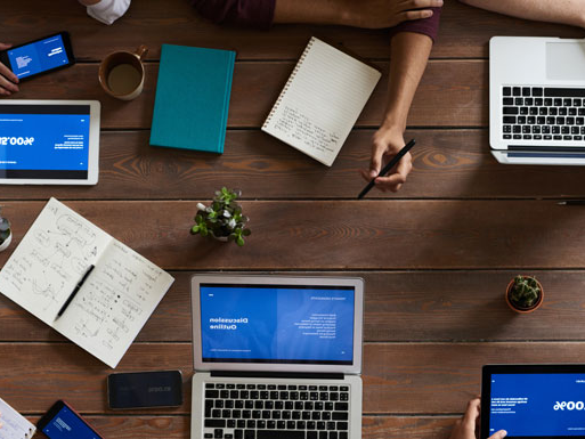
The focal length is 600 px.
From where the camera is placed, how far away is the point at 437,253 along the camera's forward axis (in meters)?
1.57

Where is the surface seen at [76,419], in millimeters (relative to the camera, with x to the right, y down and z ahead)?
(-548, 507, 1532)

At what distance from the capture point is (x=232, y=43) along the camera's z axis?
1.64 metres

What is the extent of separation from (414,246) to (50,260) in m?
0.95

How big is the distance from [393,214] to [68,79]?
944 mm

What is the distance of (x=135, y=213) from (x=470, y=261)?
885 mm

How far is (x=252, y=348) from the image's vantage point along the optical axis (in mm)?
1481

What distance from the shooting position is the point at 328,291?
145 centimetres

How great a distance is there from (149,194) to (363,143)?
1.90ft

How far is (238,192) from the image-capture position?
1575mm

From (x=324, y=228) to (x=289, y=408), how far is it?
0.46 meters

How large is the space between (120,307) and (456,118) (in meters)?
1.01

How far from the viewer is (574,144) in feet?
5.11

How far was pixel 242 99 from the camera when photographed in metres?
1.62

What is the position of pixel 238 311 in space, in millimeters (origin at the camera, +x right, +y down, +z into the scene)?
(-130, 225, 1468)

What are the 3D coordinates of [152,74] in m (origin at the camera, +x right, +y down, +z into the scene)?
(-0.38, -0.39, 1.62)

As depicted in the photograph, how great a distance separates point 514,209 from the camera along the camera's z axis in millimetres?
1578

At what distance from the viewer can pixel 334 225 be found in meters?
1.58
